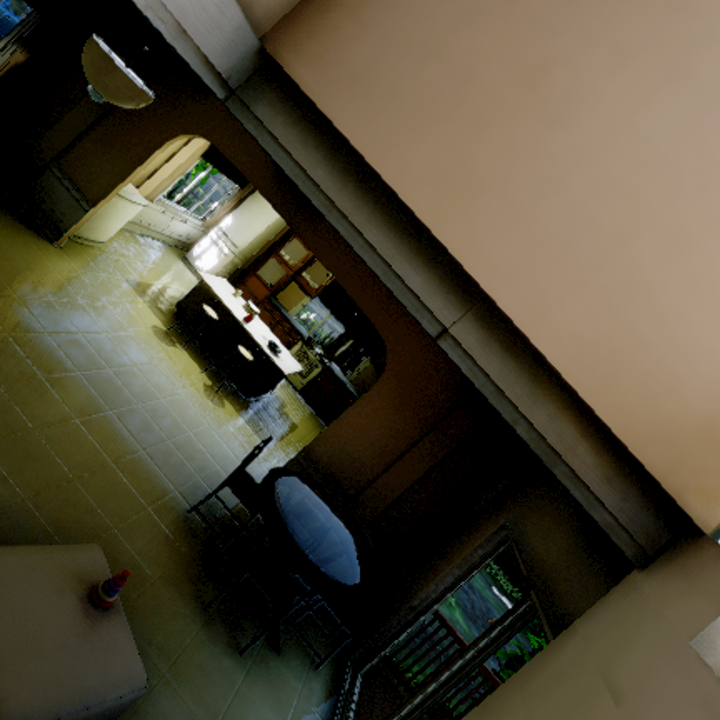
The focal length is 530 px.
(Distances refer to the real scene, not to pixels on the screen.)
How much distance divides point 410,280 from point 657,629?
3.61 feet

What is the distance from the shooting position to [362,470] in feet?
21.5

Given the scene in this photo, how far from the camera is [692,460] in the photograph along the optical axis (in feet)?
4.70

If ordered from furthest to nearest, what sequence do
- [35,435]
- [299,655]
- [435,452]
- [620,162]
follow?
[435,452]
[299,655]
[35,435]
[620,162]

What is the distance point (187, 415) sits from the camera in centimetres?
661

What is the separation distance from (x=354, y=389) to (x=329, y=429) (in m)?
4.70

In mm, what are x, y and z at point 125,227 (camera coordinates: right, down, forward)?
(-4109, -2390, 9588)

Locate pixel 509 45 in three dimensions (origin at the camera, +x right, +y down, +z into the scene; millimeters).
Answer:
(433, -910, 1439)

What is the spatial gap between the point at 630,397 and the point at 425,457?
506cm

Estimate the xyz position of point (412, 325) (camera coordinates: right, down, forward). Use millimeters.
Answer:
(653, -435, 6382)

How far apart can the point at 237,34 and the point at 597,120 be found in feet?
3.42

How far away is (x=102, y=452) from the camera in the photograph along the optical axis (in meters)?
4.89

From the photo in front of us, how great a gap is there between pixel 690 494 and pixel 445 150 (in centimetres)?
117

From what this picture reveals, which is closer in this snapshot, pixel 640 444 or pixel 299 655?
pixel 640 444

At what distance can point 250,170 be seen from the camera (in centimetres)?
655

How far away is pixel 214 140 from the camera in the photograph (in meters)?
6.59

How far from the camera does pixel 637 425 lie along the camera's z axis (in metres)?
1.45

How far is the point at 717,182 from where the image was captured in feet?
4.54

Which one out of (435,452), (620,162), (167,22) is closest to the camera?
(167,22)

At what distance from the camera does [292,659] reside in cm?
501

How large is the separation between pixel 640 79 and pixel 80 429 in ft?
16.1

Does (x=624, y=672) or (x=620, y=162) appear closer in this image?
(x=624, y=672)

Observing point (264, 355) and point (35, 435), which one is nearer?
point (35, 435)
